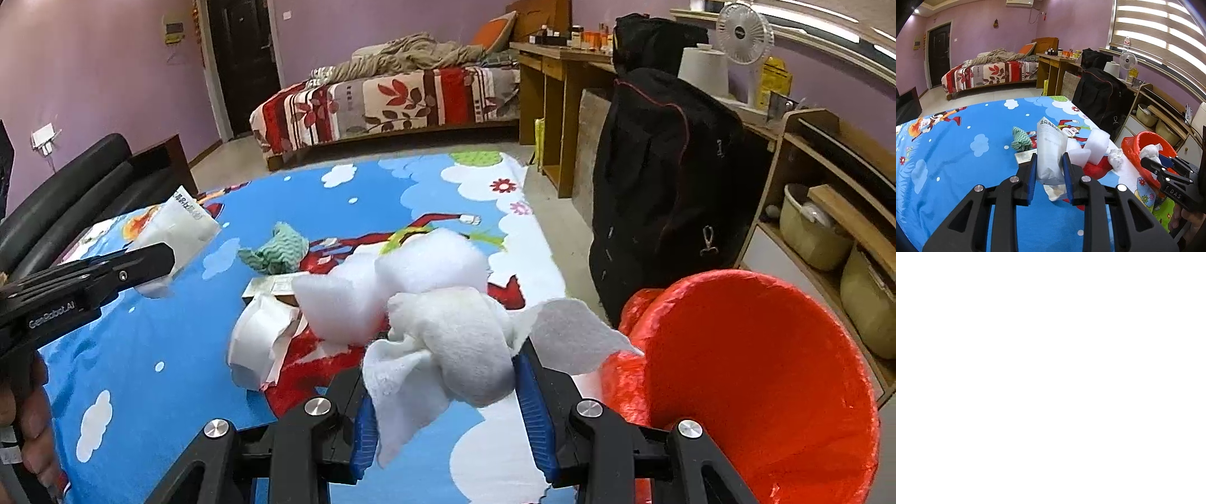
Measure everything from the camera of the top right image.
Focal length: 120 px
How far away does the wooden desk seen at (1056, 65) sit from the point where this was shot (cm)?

143.3

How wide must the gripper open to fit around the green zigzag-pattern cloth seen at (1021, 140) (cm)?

4.0

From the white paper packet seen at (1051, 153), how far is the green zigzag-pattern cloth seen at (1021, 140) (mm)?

164

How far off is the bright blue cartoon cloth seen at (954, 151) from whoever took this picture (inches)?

9.4

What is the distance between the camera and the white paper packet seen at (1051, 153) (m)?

0.110

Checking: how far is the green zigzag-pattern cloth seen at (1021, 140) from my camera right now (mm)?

260

